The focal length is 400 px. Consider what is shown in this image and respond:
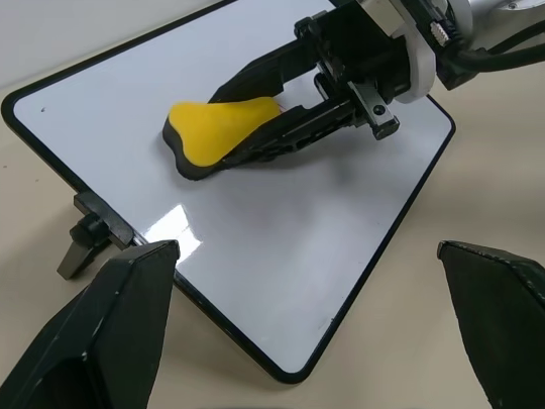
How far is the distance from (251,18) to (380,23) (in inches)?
4.79

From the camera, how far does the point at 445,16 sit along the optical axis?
0.178 m

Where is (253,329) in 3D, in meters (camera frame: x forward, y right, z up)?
(0.182, -0.009, -0.058)

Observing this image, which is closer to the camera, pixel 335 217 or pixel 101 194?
pixel 101 194

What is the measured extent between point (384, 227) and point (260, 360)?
0.374 ft

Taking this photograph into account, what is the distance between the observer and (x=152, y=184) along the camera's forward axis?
0.642 ft

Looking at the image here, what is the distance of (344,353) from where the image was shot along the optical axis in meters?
0.207

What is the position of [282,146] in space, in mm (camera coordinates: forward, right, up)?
(207, 5, 30)

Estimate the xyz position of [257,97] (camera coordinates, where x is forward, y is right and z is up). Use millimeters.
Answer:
(233, -8, 62)

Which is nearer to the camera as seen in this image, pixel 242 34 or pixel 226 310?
pixel 226 310

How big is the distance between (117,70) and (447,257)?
193mm

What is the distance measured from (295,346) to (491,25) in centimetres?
17.6

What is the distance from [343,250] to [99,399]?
176 millimetres

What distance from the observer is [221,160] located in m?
0.210

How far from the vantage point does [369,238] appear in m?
0.235

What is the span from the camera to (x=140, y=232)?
18.1 cm

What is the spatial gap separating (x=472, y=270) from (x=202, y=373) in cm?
15.7

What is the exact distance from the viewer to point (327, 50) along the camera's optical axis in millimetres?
203

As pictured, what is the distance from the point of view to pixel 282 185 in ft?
0.744

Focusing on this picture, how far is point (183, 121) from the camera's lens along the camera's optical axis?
0.204 m
